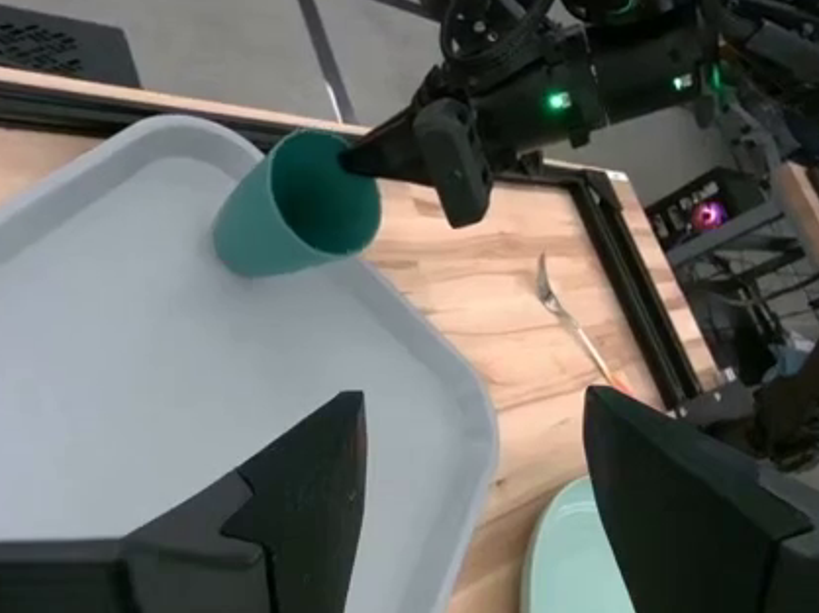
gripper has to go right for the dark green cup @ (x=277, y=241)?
no

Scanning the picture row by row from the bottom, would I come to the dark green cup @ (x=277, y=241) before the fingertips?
no

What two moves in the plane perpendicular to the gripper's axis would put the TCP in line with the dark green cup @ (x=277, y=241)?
9.4 centimetres left / 3.8 centimetres down

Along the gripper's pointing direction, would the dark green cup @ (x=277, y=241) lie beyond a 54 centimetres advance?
no

